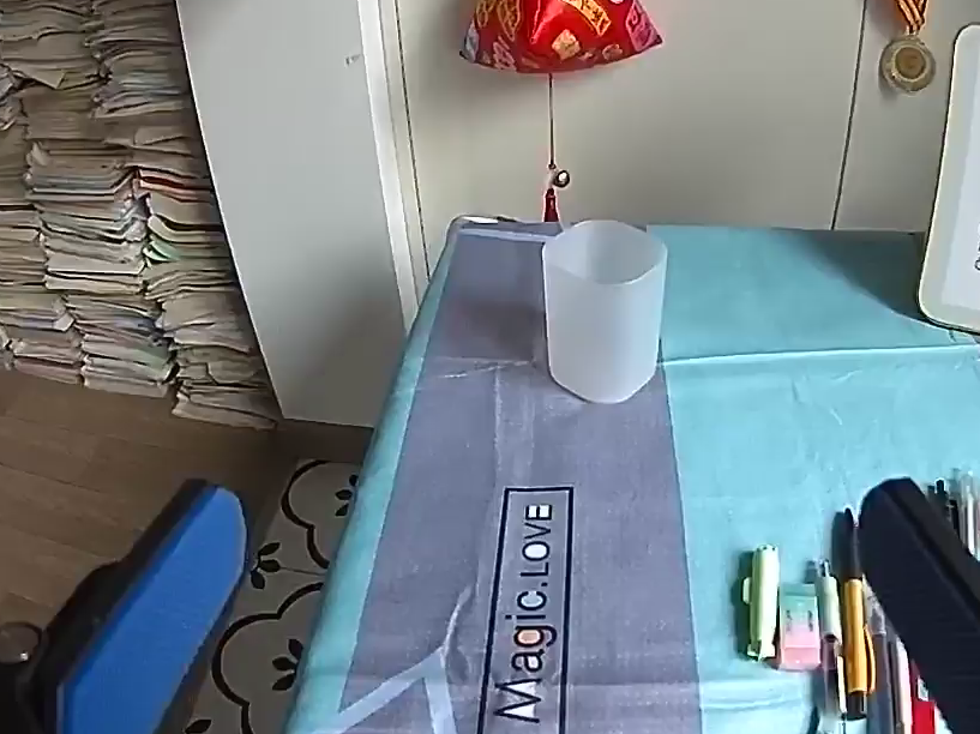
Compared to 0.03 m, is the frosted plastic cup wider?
yes
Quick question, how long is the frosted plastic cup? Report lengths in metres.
around 0.118 m
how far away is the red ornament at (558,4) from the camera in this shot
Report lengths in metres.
Roughly 0.628 m.
